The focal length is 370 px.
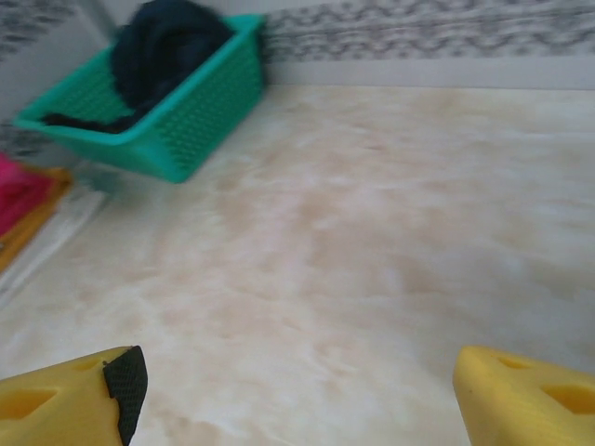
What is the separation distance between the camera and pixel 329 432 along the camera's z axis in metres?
0.231

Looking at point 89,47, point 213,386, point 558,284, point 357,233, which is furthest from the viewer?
point 89,47

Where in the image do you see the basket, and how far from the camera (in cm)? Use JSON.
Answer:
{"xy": [177, 121], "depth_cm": 41.7}

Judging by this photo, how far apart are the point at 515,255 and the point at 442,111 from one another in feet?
0.637

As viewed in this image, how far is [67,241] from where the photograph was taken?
0.478 m

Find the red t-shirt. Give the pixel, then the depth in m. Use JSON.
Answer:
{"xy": [18, 201], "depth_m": 0.438}

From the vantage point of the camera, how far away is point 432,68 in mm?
408

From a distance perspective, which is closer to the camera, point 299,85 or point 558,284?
point 558,284

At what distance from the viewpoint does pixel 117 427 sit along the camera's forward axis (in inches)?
3.22

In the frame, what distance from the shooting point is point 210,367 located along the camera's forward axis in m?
0.290

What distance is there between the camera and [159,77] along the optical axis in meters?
0.519

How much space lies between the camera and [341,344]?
0.872 feet

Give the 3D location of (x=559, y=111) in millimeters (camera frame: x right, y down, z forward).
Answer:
(242, -107, 335)

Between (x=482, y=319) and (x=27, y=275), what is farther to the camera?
(x=27, y=275)

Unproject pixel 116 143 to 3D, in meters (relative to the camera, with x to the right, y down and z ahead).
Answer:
(-0.187, -0.086, 0.374)

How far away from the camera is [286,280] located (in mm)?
320

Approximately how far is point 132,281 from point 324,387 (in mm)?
244

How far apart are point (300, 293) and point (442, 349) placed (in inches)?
4.62

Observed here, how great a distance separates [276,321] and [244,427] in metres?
0.079
